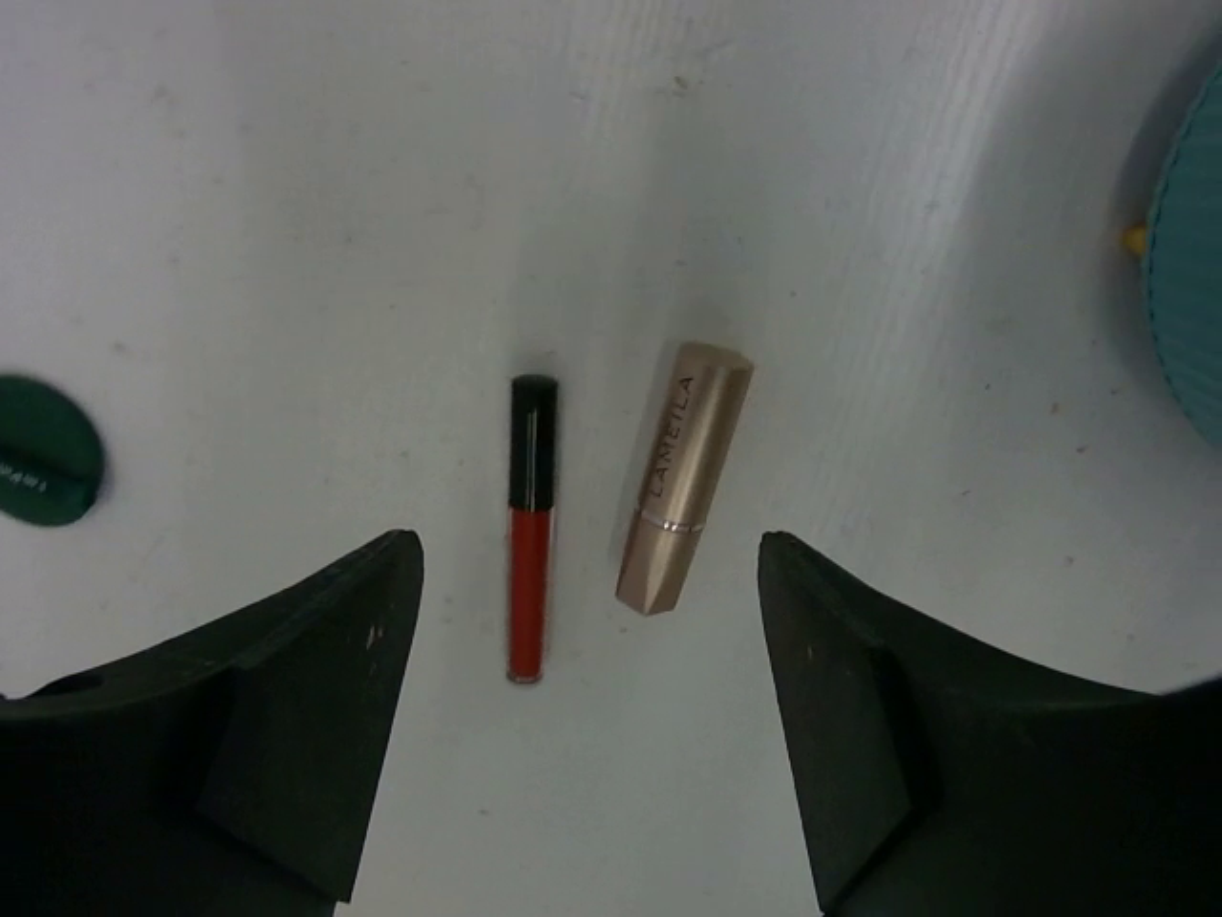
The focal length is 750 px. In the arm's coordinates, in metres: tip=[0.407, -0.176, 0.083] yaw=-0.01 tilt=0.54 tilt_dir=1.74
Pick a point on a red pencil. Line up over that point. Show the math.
Red pencil: pixel (529, 554)
Going straight down, the gripper lands at: (624, 434)
Offset right in the picture ≈ -0.029 m
Offset up in the picture ≈ -0.036 m
Picture right, in the arm's axes = (cos(yaw), sin(yaw)) = (cos(-0.01), sin(-0.01)) = (1.000, -0.010)
Picture up, in the arm's axes = (-sin(yaw), cos(yaw)) = (0.010, 1.000)
Move = offset right × picture right + offset up × picture up = -0.029 × (1.000, -0.010) + (-0.036) × (0.010, 1.000) = (-0.029, -0.036) m
Target = tip + move = (0.407, -0.176) + (-0.029, -0.036) = (0.378, -0.212) m
Length of the move = √((-0.029)² + (-0.036)²) = 0.046 m
Already lined up (within 0.02 m)? 0.046 ≥ 0.02, so no
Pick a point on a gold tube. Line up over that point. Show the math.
Gold tube: pixel (684, 478)
Going straight down, the gripper lands at: (624, 434)
Offset right in the picture ≈ 0.018 m
Offset up in the picture ≈ -0.007 m
Picture right, in the arm's axes = (cos(yaw), sin(yaw)) = (cos(-0.01), sin(-0.01)) = (1.000, -0.010)
Picture up, in the arm's axes = (-sin(yaw), cos(yaw)) = (0.010, 1.000)
Move = offset right × picture right + offset up × picture up = 0.018 × (1.000, -0.010) + (-0.007) × (0.010, 1.000) = (0.018, -0.007) m
Target = tip + move = (0.407, -0.176) + (0.018, -0.007) = (0.425, -0.183) m
Length of the move = √(0.018² + (-0.007)²) = 0.019 m
Already lined up (within 0.02 m)? 0.019 < 0.02, so yes
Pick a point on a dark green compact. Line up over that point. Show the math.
Dark green compact: pixel (39, 449)
Going straight down, the gripper lands at: (624, 434)
Offset right in the picture ≈ -0.183 m
Offset up in the picture ≈ -0.006 m
Picture right, in the arm's axes = (cos(yaw), sin(yaw)) = (cos(-0.01), sin(-0.01)) = (1.000, -0.010)
Picture up, in the arm's axes = (-sin(yaw), cos(yaw)) = (0.010, 1.000)
Move = offset right × picture right + offset up × picture up = -0.183 × (1.000, -0.010) + (-0.006) × (0.010, 1.000) = (-0.183, -0.004) m
Target = tip + move = (0.407, -0.176) + (-0.183, -0.004) = (0.224, -0.180) m
Length of the move = √((-0.183)² + (-0.004)²) = 0.183 m
Already lined up (within 0.02 m)? 0.183 ≥ 0.02, so no
